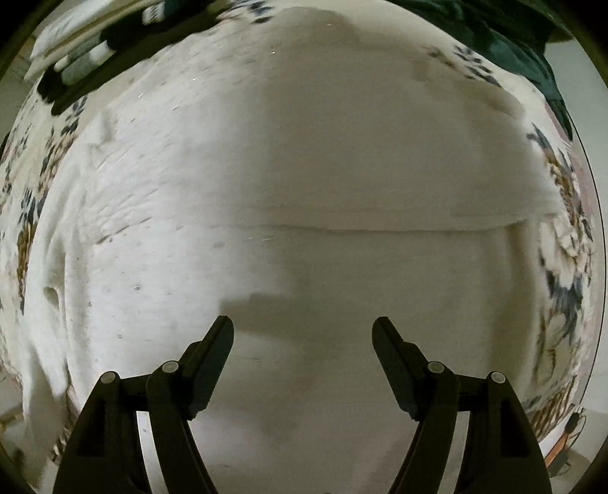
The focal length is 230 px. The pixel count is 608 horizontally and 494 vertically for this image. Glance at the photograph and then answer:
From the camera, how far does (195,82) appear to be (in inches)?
5.19

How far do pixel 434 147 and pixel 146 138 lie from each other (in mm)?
206

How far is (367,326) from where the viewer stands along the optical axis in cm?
12.4

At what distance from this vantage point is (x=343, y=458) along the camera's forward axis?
0.123 meters

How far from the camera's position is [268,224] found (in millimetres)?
126

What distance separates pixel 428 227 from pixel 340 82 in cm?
11.4

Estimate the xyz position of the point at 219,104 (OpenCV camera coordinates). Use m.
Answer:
(-0.057, -0.107, 0.130)

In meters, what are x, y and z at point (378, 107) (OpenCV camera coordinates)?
(0.051, -0.100, 0.126)

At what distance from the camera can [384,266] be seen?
0.124 meters

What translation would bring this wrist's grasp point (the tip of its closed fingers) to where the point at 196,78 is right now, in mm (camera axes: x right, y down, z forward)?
(-85, -181, 3)

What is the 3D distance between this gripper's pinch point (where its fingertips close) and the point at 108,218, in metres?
0.160

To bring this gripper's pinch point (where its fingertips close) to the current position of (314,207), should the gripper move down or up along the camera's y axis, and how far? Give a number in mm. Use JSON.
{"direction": "up", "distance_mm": 64}

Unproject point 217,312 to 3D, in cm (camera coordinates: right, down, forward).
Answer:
(-4.8, 3.0, 12.5)

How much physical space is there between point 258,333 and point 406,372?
0.082 m

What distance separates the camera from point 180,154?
0.424 ft

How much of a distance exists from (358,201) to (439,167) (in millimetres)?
64

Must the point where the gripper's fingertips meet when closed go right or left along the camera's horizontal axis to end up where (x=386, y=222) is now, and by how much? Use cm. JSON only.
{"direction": "right", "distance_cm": 4.7}

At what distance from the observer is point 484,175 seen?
0.403 feet

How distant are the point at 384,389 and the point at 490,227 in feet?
0.426

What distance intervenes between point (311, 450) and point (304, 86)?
25.1 centimetres

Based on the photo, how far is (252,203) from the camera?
12.6cm

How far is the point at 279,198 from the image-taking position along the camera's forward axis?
0.126 m
